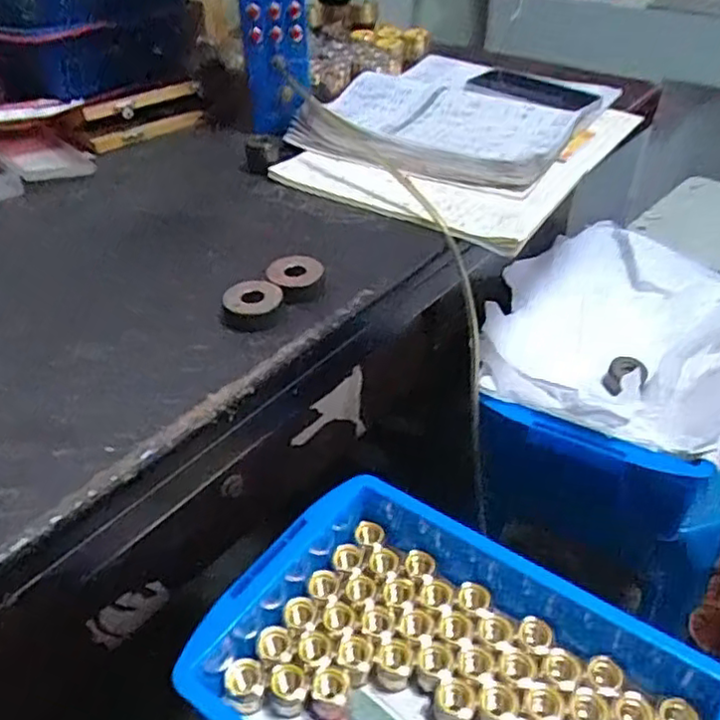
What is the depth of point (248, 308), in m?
0.450
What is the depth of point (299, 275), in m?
0.478
